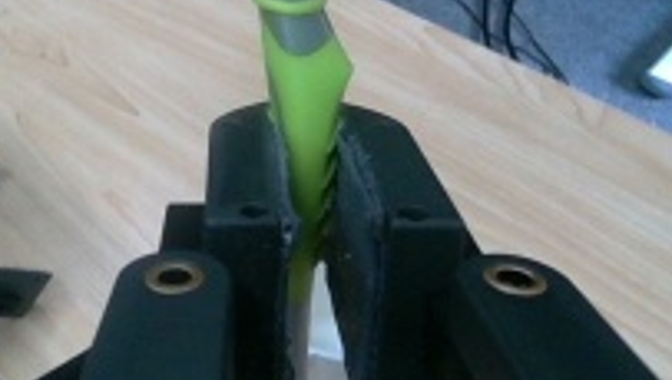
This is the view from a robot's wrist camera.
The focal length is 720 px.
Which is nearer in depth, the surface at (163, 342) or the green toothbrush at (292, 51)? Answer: the surface at (163, 342)
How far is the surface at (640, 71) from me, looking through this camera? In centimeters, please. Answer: 144.7 centimeters
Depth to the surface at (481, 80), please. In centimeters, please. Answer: 46.8 centimeters
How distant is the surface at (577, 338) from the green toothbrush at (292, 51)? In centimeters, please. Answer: 4.8 centimeters
